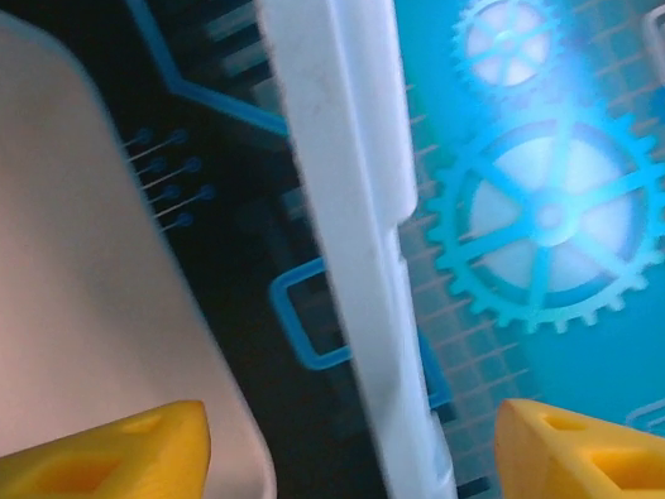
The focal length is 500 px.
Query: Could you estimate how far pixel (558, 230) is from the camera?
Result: Pixel (558, 230) sits about 58 centimetres away.
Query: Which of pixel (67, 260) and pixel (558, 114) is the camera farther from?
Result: Pixel (558, 114), by depth.
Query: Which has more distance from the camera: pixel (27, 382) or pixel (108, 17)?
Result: I'd go with pixel (108, 17).
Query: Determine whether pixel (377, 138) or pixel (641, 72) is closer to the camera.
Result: Pixel (377, 138), I think.
